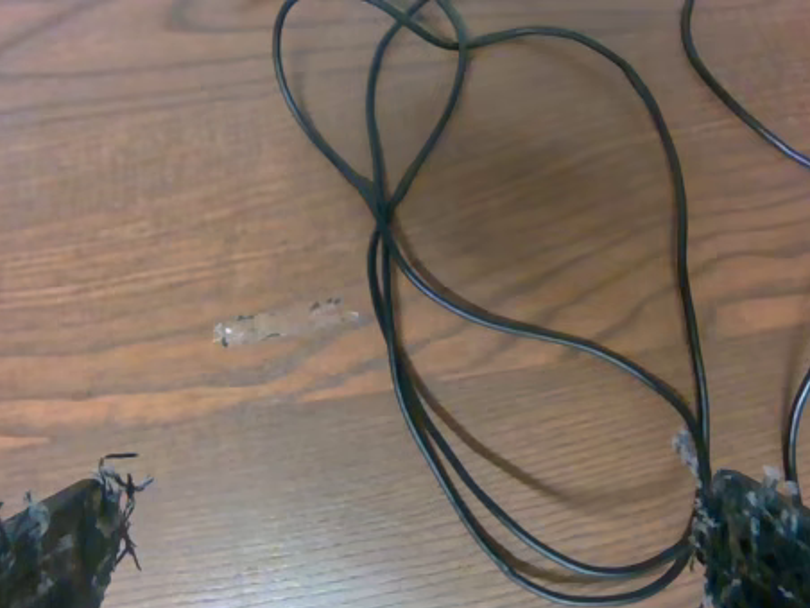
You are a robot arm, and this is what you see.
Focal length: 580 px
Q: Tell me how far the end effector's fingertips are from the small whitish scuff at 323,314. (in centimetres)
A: 23.5 cm.
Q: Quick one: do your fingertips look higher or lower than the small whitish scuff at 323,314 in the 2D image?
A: Lower.
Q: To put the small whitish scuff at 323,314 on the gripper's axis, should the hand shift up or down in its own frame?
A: Down.
